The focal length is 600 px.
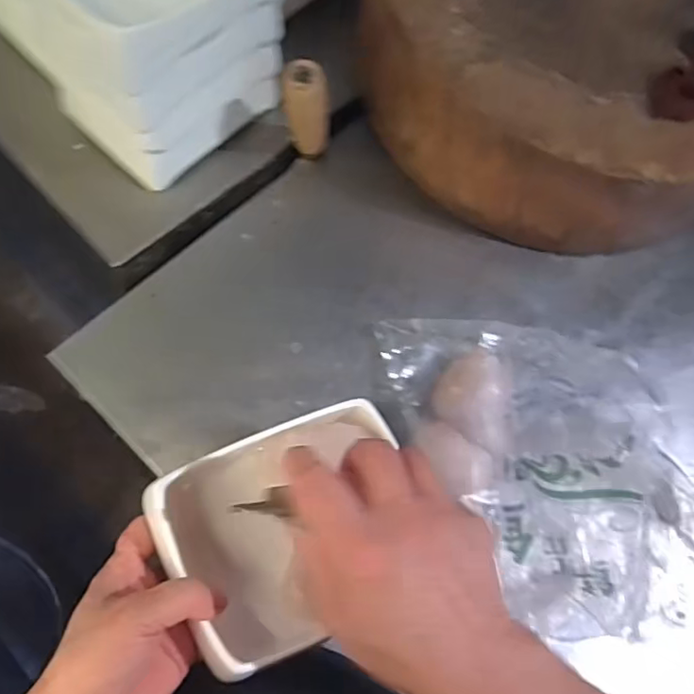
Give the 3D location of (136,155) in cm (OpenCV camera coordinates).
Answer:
(-17.4, -15.1, 50.0)

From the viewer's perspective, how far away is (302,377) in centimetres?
50.9

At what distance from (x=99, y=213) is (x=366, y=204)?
0.24 m

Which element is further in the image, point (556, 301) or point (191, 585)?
point (556, 301)

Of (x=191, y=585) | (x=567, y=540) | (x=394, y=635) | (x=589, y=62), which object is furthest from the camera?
(x=589, y=62)

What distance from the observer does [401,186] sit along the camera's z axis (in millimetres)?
601

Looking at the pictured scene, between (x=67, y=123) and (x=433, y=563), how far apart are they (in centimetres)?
50.2

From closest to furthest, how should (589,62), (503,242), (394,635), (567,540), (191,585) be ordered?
(394,635) < (191,585) < (567,540) < (589,62) < (503,242)

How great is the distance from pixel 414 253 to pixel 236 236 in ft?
0.53

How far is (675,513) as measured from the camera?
509 mm

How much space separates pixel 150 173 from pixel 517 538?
0.41 m

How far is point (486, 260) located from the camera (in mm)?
568

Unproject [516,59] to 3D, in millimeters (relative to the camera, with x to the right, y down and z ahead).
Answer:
(128, -215, 517)

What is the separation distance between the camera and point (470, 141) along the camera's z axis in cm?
51.3

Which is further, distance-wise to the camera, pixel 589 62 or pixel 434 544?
pixel 589 62

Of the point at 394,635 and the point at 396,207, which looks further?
the point at 396,207

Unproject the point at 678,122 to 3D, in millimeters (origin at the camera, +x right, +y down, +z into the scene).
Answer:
(252, -166, 518)

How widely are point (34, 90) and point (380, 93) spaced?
314mm

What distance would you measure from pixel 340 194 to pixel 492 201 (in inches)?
5.48

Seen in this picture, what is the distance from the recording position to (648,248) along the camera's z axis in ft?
2.00

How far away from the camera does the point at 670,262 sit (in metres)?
0.61

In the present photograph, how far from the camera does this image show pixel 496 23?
1.732ft

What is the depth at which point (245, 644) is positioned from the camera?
1.100 ft
